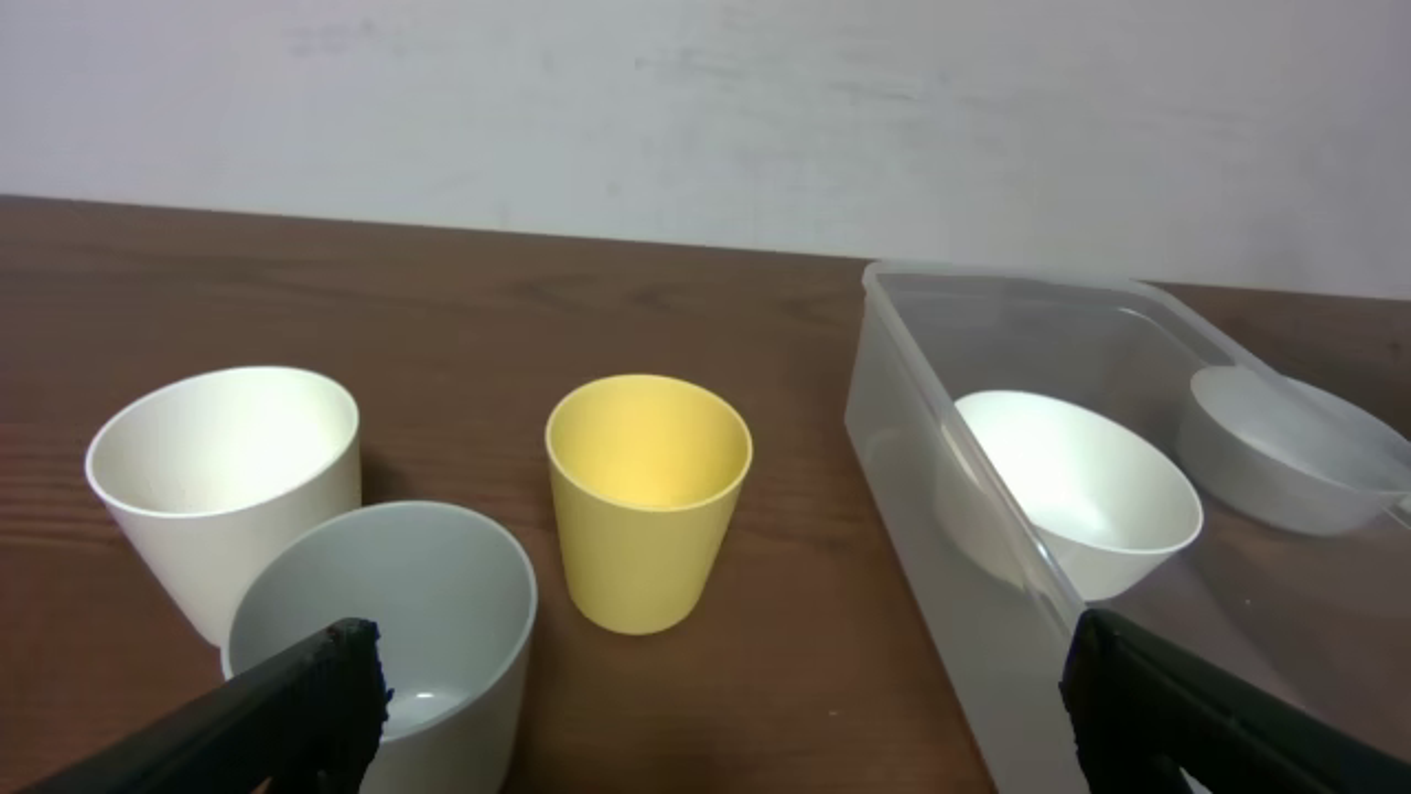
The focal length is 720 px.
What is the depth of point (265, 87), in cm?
50.9
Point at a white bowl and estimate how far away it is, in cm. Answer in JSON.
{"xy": [1110, 499], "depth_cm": 36.0}
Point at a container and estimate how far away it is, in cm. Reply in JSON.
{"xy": [1286, 603], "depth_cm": 32.6}
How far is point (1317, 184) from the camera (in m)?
0.627
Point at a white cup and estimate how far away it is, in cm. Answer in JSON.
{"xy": [223, 459], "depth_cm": 26.6}
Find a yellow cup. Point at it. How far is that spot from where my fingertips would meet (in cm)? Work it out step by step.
Where the fingertips would meet: pixel (703, 652), depth ≈ 9.5 cm
Yellow cup: pixel (649, 442), depth ≈ 30.2 cm
Forward = object depth - fingertip depth = 30.2 - 9.5 = 20.7 cm
Right of the fingertips ≈ -2.5 cm
Down from the fingertips ≈ -1.6 cm
Distance = √(forward² + right² + down²) = √(20.7² + (-2.5)² + (-1.6)²) = 20.9 cm
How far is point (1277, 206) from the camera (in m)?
0.636
